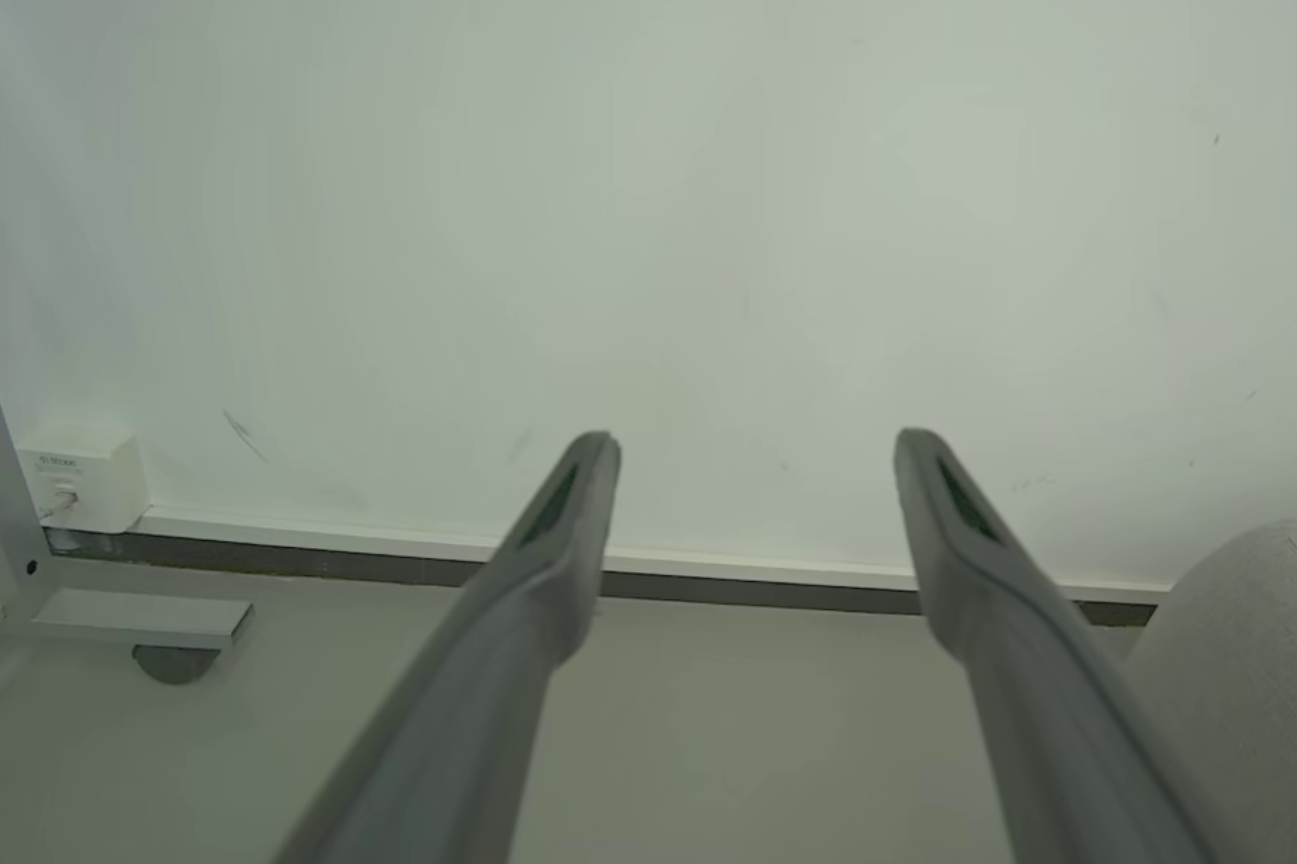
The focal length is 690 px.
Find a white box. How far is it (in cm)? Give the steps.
Pixel: (83, 479)
Endpoints: (72, 424), (102, 531)
Span in the image = sqrt((102 - 72)^2 + (531 - 424)^2) = 111 px
True span ≈ 10.7 cm
Depth = focal length * true span / span in the image = 690 * 10.7 / 111 = 66.5 cm
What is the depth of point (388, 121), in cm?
55.3
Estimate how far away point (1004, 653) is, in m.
0.073
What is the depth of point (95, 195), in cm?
55.4
